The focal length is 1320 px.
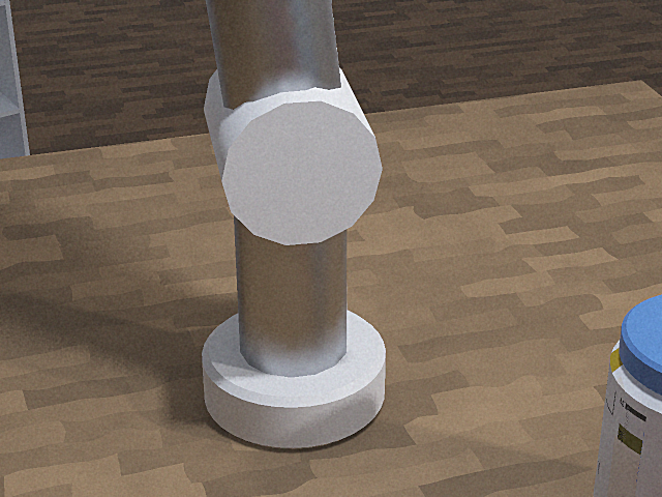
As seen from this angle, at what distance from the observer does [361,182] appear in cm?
64.5

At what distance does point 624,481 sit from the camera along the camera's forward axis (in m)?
0.60

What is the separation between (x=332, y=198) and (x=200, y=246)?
0.27 meters

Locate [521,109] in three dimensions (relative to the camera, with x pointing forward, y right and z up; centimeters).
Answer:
(109.5, 15.8, 11.5)

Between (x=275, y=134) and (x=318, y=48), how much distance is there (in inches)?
1.79

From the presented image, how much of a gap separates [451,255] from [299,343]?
218mm

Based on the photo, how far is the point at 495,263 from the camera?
88.1 cm

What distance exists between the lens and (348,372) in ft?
2.35

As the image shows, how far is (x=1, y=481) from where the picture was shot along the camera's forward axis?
69.3 cm

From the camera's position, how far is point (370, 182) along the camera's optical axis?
0.65 meters

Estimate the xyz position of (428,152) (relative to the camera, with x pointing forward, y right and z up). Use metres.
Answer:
(1.025, 0.076, 0.074)

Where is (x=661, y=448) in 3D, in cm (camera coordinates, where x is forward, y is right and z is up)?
(57.9, 14.6, -8.8)

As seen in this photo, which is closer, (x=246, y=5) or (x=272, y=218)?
(x=246, y=5)

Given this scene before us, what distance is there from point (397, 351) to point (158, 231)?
216 millimetres

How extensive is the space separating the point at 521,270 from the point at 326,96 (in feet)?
0.95

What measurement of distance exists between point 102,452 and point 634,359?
29.5 centimetres

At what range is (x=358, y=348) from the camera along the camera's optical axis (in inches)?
28.94

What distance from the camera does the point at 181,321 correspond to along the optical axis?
82.3 cm

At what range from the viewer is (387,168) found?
1.00m
